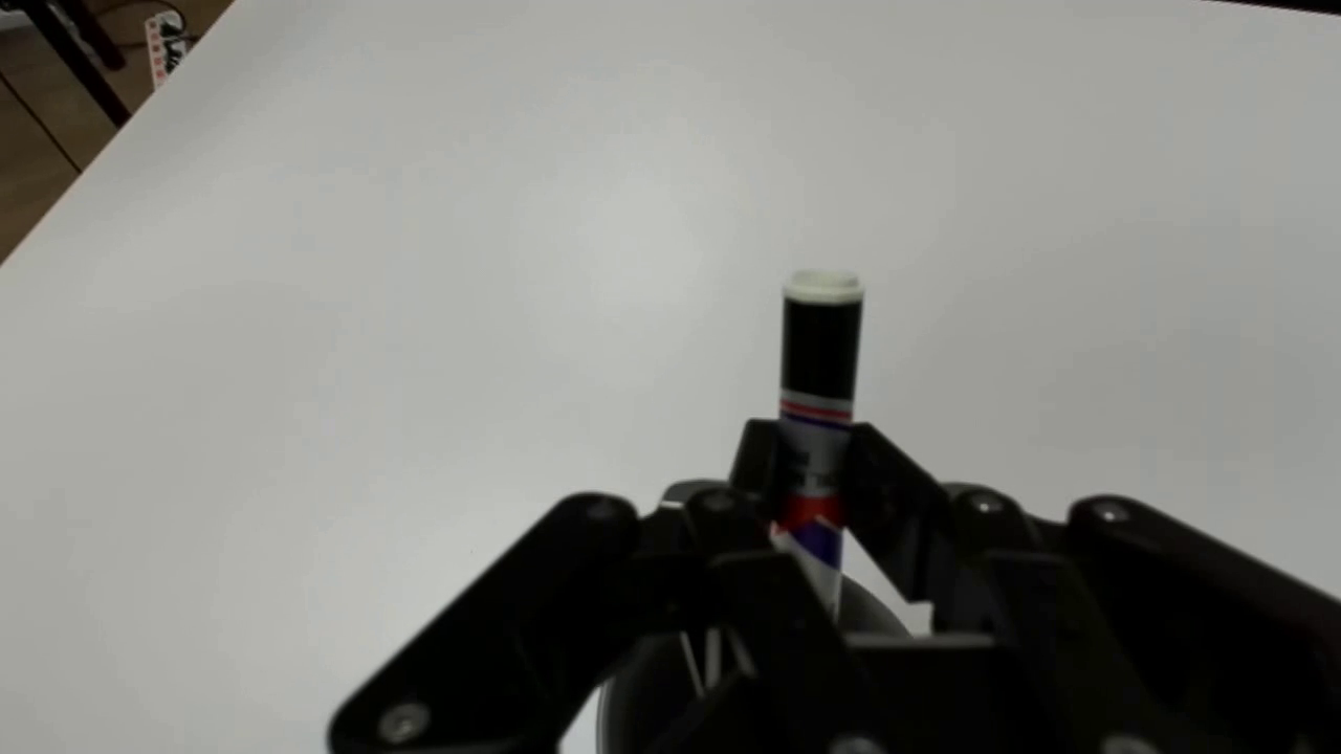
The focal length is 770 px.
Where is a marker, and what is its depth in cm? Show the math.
Pixel: (821, 294)
Edges: (783, 440), (846, 444)
Apparent size = √((846 − 783)² + (444 − 440)²) = 63 px
True size ≈ 1.3 cm
Depth = focal length × true size / apparent size = 770 × 1.3 / 63 = 15.9 cm
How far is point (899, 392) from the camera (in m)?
0.383
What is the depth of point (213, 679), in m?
0.313
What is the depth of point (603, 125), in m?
0.486
